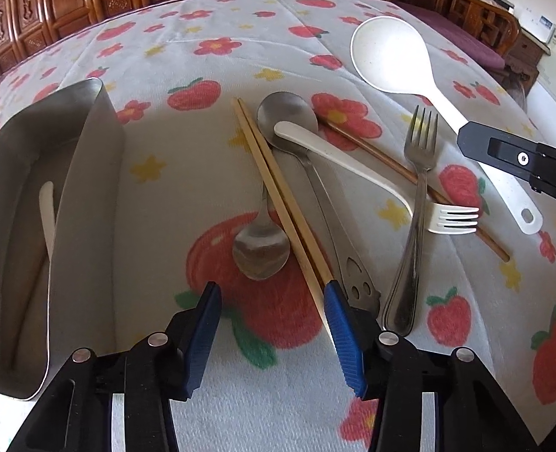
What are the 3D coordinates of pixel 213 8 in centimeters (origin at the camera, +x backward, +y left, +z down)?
(-34.4, 11.0, -37.7)

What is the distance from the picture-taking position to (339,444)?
96 mm

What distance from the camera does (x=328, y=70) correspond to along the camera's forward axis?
234 mm

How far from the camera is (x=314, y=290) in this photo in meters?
0.132

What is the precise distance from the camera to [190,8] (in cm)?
35.6

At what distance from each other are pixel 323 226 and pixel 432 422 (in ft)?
0.435

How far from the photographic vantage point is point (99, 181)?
0.427ft

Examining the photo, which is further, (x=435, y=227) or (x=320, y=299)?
(x=435, y=227)

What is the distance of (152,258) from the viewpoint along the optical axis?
138 mm

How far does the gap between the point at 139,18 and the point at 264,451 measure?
0.621 m

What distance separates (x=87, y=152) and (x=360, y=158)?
17.4cm

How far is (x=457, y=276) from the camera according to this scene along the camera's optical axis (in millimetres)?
138

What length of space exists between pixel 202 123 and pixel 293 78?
9.9 centimetres

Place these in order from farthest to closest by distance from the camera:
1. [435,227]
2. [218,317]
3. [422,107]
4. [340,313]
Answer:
[422,107] > [435,227] > [218,317] > [340,313]

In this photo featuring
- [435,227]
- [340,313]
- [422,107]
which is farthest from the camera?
[422,107]

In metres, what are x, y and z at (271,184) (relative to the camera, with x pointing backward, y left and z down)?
(-0.160, 0.004, -0.025)

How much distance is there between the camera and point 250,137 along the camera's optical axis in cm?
17.6

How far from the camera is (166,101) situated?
0.670ft

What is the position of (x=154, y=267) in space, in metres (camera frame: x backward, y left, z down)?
(-0.136, 0.068, 0.023)

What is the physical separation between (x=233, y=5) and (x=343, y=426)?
563 mm

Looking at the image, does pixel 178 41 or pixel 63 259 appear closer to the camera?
pixel 63 259

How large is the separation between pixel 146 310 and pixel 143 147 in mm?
120

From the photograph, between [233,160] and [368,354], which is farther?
[233,160]
